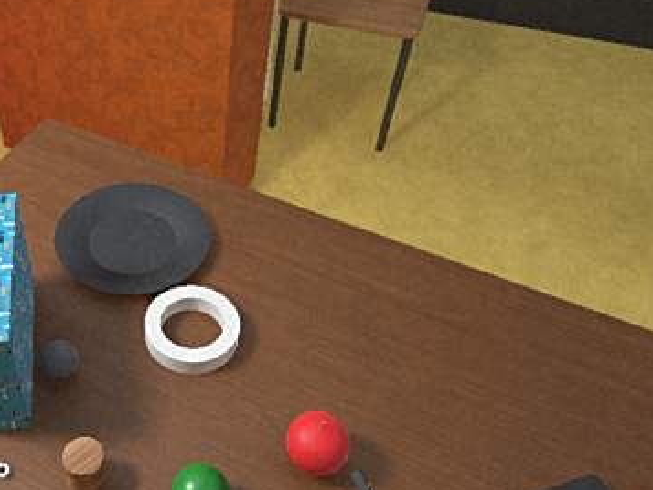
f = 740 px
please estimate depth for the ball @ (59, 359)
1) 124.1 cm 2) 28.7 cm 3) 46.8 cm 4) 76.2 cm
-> 4)
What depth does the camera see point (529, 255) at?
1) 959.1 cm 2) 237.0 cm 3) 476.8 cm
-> 2)
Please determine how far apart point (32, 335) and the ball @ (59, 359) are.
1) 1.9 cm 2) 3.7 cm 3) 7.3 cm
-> 3)
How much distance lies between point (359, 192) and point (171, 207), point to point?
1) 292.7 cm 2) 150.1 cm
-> 2)
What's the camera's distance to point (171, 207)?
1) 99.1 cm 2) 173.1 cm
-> 1)
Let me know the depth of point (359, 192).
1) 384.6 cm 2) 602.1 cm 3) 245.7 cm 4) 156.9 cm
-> 3)
